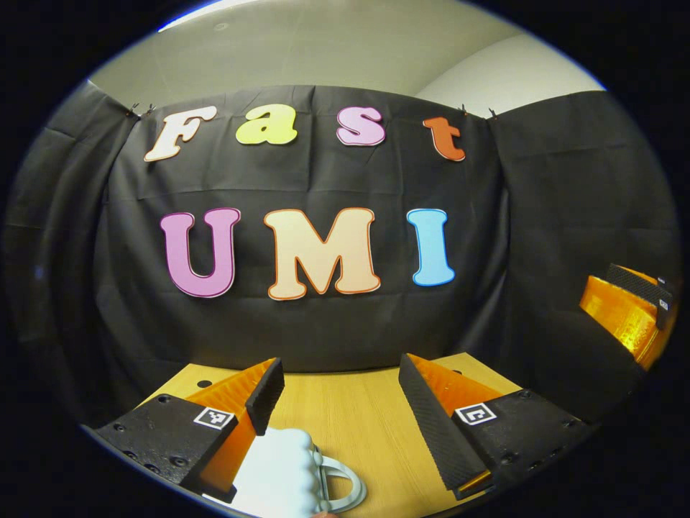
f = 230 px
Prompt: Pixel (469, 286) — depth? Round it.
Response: 74 centimeters.

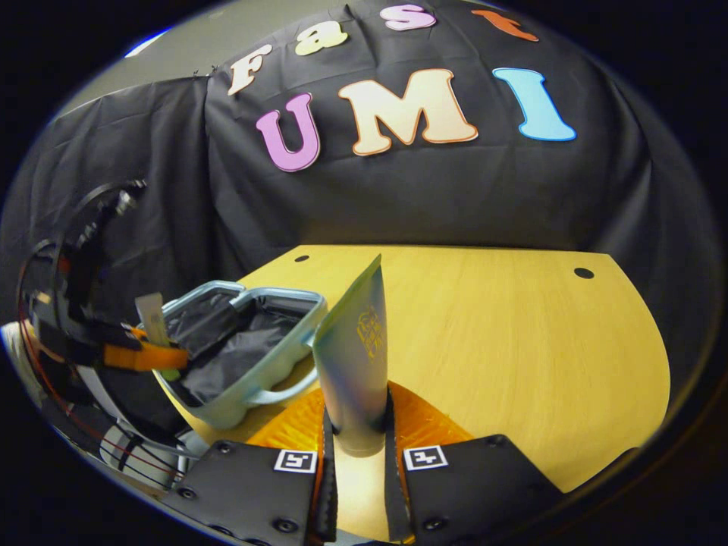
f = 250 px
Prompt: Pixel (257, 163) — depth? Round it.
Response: 82 centimeters.

